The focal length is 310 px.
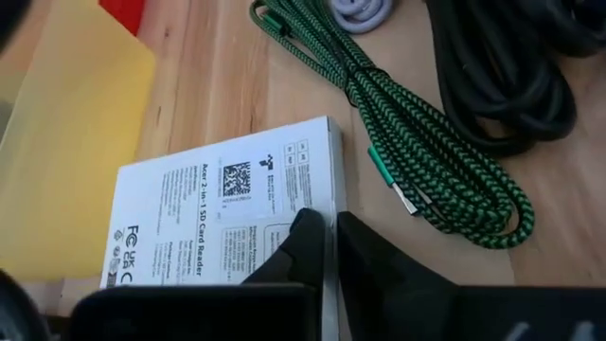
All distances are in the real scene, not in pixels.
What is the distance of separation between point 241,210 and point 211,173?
22 mm

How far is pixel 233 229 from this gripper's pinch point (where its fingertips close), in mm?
36

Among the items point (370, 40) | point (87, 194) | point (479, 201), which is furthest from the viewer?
point (87, 194)

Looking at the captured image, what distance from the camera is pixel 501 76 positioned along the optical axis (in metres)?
0.090

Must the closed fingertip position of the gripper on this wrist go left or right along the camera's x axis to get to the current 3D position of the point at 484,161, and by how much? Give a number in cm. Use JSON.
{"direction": "right", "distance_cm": 4.3}

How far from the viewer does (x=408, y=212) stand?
102mm

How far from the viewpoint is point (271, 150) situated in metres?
0.114

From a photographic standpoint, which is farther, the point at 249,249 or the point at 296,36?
the point at 296,36

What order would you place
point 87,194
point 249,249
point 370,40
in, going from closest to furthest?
point 249,249 < point 370,40 < point 87,194

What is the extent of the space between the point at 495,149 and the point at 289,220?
67mm

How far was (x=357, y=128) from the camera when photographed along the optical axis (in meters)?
0.120

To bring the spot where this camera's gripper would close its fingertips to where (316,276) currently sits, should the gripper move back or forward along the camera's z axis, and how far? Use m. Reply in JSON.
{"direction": "back", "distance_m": 0.046}

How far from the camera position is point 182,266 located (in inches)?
4.48

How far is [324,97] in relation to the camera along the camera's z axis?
5.16 inches

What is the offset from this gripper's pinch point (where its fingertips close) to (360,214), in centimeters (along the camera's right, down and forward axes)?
(1.0, -0.4, 0.0)

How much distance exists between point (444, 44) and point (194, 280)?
4.63 inches

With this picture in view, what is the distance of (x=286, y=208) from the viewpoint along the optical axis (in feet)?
0.345

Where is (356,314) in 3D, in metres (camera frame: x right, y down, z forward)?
(0.013, 0.035, 0.076)

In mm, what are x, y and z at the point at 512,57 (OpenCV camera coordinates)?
(60, -34, 88)

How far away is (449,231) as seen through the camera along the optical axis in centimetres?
9.3

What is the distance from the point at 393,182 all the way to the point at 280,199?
39mm

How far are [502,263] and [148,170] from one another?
0.138 metres

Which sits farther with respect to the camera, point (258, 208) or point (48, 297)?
point (48, 297)

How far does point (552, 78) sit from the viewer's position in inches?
3.35

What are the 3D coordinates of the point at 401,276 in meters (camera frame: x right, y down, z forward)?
(0.020, 0.021, 0.062)

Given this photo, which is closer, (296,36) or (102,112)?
(296,36)

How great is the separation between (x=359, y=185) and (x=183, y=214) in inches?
2.74
